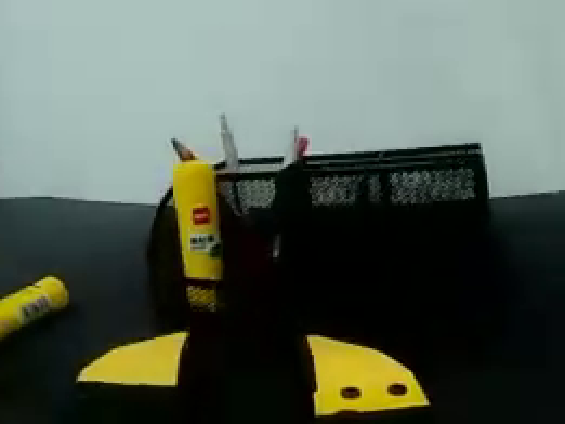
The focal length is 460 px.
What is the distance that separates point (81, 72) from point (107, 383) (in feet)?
2.613

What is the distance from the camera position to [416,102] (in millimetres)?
551

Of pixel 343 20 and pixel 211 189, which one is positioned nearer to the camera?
pixel 211 189

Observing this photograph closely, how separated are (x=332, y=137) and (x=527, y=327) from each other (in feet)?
1.342

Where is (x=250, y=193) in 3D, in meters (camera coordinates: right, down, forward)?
(-0.026, -0.015, 0.367)

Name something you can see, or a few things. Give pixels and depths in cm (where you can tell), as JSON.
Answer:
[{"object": "black mesh holder", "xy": [358, 195]}, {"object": "yellow glue stick", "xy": [195, 228], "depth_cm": 31.3}]

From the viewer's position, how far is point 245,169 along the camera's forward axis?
0.367m

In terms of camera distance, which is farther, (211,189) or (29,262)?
(29,262)

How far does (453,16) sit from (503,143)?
17.1 centimetres

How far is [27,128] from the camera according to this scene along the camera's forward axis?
85.1cm

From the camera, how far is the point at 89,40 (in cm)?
72.3

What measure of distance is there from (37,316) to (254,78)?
443 mm

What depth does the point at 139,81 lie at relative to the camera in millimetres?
702

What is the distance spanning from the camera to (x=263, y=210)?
36.5 centimetres

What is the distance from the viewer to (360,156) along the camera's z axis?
1.181 ft

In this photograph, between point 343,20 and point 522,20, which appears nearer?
point 522,20

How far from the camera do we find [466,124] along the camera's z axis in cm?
53.4

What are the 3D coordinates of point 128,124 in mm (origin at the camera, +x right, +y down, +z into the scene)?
(-260, -143, 734)
